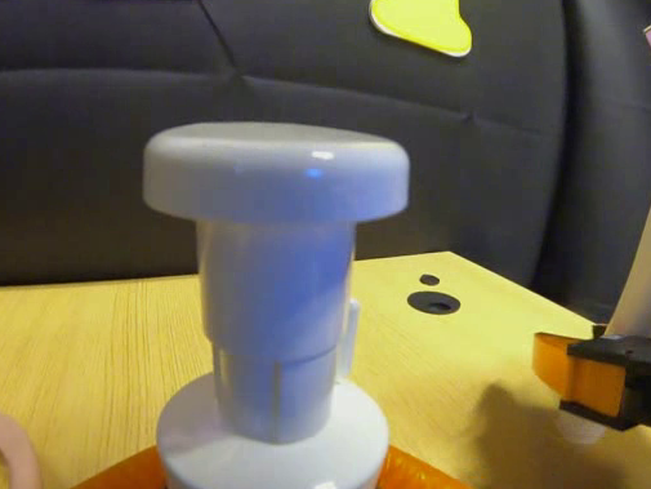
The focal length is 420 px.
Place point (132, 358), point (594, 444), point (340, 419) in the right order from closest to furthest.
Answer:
1. point (340, 419)
2. point (594, 444)
3. point (132, 358)

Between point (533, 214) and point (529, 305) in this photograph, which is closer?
point (529, 305)

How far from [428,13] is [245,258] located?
19.05 inches

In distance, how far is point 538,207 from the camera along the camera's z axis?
0.666 metres

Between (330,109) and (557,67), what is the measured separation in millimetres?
434

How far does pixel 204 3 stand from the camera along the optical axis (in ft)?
1.000

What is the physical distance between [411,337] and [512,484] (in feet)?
0.609

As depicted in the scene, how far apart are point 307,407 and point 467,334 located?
0.328 meters

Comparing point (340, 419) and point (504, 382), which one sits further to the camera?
point (504, 382)

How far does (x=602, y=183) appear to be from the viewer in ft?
1.975

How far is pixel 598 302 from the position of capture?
2.112 ft

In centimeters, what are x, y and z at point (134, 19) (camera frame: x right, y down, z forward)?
(-15.9, -22.4, 28.6)

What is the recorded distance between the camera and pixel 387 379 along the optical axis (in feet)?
0.954

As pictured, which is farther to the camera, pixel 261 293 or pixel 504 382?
pixel 504 382

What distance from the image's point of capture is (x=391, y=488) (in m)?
0.098

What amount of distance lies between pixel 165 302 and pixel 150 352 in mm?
93

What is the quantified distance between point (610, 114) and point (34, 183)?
824 mm

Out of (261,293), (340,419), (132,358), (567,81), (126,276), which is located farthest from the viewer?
(567,81)

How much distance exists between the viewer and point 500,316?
404 mm

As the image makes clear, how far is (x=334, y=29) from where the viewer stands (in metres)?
0.372

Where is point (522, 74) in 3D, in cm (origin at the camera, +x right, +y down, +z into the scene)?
(29.4, -27.9, 51.4)

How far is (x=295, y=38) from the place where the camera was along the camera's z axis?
36.1 centimetres

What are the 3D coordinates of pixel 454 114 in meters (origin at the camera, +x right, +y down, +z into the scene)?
(0.166, -0.186, 0.489)
